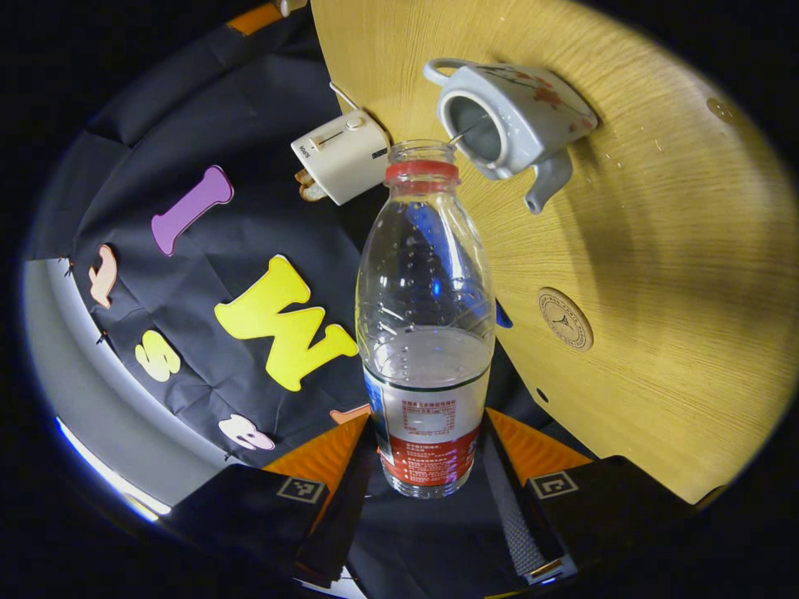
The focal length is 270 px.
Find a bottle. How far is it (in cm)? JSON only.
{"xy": [425, 289], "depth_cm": 9.5}
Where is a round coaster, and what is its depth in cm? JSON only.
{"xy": [562, 314], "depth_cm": 30.6}
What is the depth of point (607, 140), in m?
0.10
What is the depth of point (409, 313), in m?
0.10
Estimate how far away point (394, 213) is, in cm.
9.9
